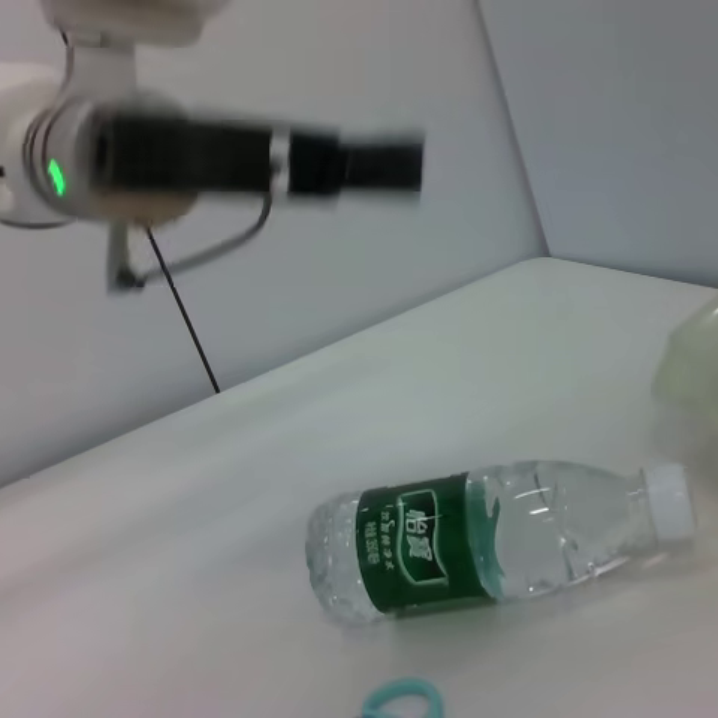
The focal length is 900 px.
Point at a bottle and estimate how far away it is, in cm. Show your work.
Location: (527, 530)
Opposite edges: (309, 566), (690, 502)
Apparent size = sqrt((690 - 309)**2 + (566 - 502)**2) = 386 px
Actual size ~ 17.7 cm
Depth = focal length * actual size / apparent size = 900 * 17.7 / 386 = 41.3 cm
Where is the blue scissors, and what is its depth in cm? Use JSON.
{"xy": [407, 687], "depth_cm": 39.1}
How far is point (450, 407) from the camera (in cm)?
65.5
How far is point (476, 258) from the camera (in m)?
0.927
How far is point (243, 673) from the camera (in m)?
0.437
